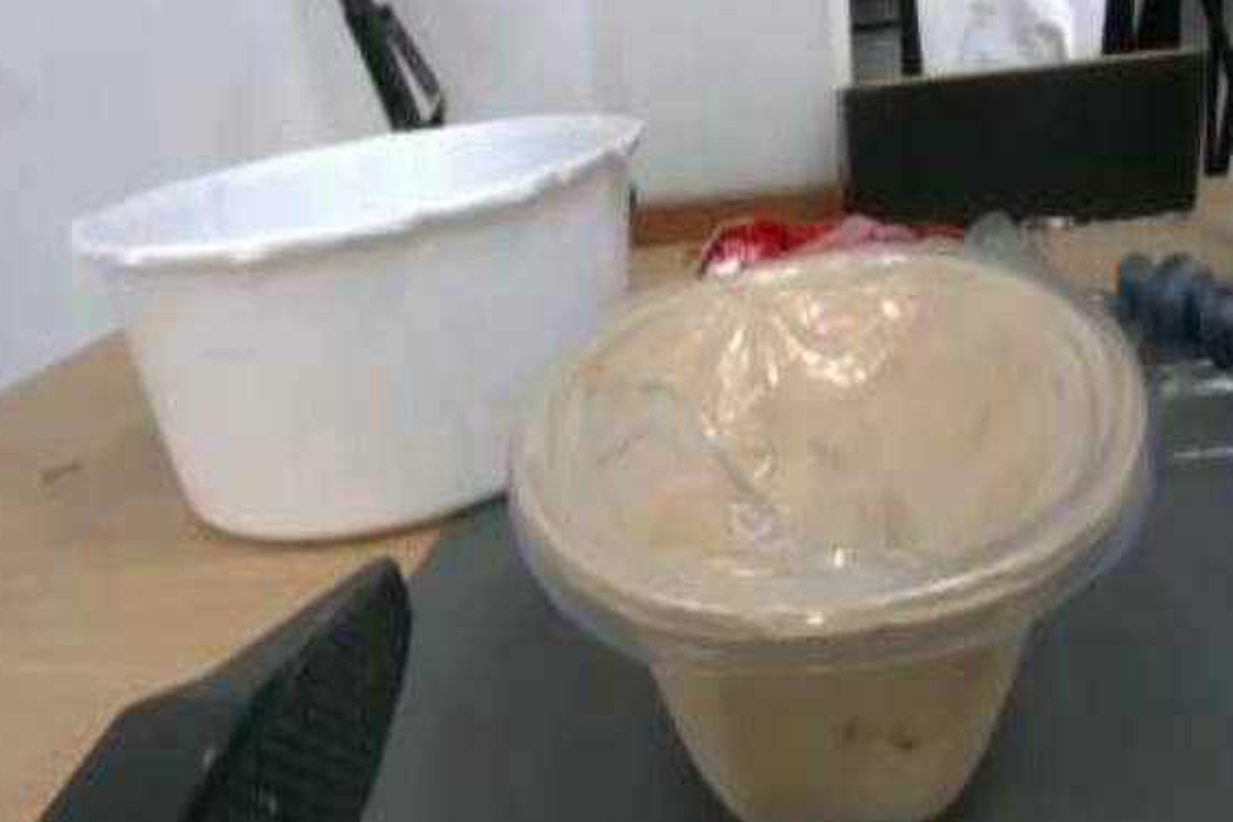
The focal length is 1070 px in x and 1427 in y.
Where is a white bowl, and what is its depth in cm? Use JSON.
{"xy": [342, 313], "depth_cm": 35.1}
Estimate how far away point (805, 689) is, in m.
0.204
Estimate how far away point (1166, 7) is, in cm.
216.4
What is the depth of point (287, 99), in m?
0.800
